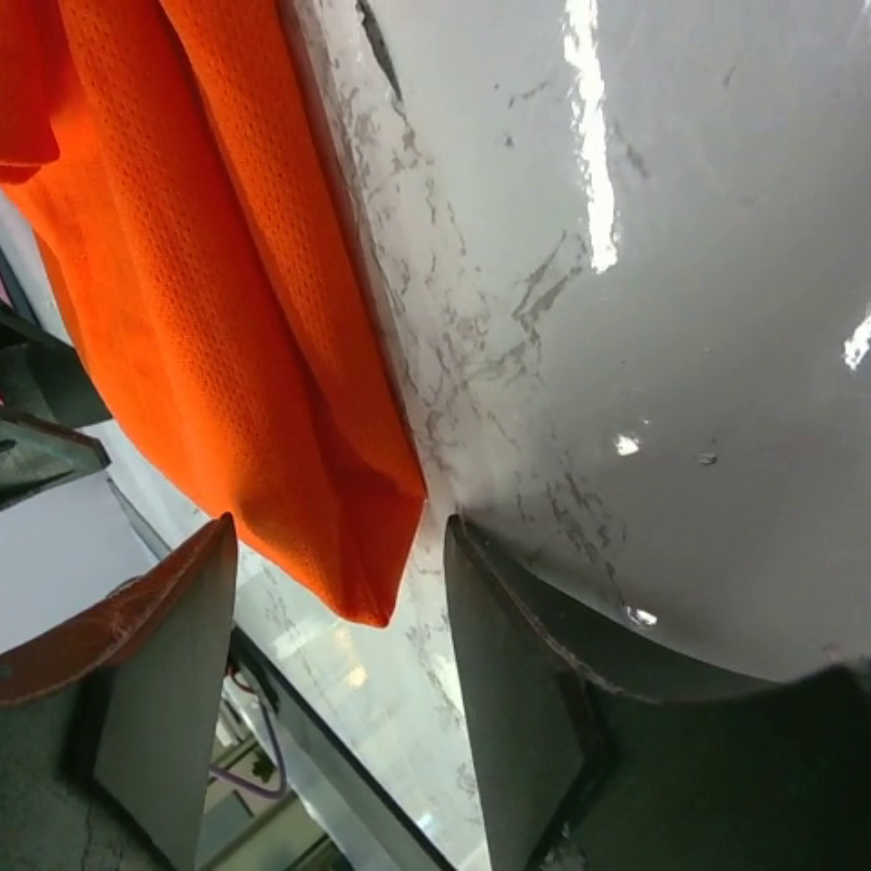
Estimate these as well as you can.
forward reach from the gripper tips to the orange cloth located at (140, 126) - 0.028 m
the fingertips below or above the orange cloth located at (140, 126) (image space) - below
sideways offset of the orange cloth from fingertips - left by 0.030 m
